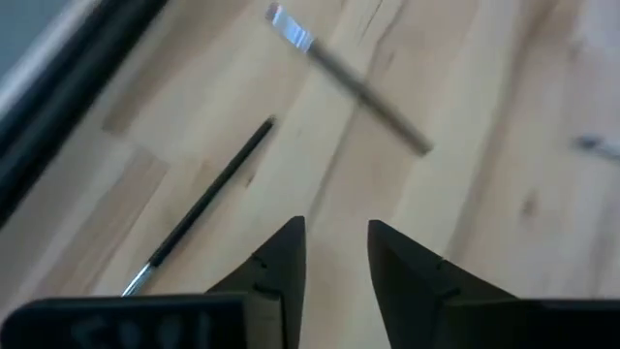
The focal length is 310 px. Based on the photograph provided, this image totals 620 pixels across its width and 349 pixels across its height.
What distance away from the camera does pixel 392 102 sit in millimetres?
211

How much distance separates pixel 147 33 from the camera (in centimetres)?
18.5

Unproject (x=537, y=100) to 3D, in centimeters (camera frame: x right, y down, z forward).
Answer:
(17.1, -5.9, 23.6)

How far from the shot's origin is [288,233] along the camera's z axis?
0.090 metres

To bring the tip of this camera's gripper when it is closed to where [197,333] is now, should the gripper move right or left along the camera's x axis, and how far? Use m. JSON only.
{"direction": "left", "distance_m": 0.024}

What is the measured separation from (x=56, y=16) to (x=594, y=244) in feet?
1.242

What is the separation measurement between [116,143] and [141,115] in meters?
0.021

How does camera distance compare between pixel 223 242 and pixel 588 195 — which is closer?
pixel 223 242

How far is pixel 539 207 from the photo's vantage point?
0.727 feet

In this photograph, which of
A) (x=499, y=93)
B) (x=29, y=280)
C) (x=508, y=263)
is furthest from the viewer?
(x=499, y=93)

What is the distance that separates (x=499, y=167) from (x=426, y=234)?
7.5cm

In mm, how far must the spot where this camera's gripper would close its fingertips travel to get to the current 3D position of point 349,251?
84

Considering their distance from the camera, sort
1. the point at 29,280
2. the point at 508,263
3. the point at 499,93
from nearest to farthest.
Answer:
the point at 29,280 < the point at 508,263 < the point at 499,93

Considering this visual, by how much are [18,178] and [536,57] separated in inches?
13.62

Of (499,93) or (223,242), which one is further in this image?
(499,93)

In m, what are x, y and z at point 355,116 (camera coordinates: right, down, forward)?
(0.027, -0.039, 0.204)

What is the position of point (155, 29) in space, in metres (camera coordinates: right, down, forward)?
(-0.094, -0.089, 0.186)

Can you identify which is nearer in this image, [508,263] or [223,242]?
[223,242]

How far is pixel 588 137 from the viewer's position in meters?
0.241

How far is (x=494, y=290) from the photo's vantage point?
2.43 inches

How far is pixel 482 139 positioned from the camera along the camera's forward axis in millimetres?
221

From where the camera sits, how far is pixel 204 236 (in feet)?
0.571

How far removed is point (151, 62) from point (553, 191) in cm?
28.5

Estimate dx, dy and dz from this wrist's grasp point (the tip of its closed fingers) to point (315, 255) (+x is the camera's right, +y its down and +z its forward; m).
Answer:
(-0.009, 0.027, 0.075)

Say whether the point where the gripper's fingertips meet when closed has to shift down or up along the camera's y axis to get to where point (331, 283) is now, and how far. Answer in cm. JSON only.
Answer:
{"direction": "down", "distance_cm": 4.3}

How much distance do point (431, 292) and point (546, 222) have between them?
8.42 inches

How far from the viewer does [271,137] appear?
190mm
